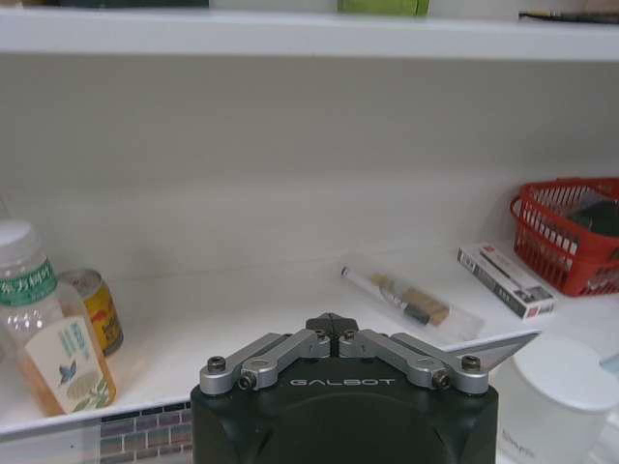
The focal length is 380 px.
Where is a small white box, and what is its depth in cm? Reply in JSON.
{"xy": [505, 280], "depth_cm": 54.4}
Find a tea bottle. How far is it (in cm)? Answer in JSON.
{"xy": [39, 333], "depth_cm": 29.6}
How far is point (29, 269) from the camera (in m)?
0.282
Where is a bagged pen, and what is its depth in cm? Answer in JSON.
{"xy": [406, 301], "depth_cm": 50.7}
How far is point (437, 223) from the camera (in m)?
0.623
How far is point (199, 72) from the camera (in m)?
0.423
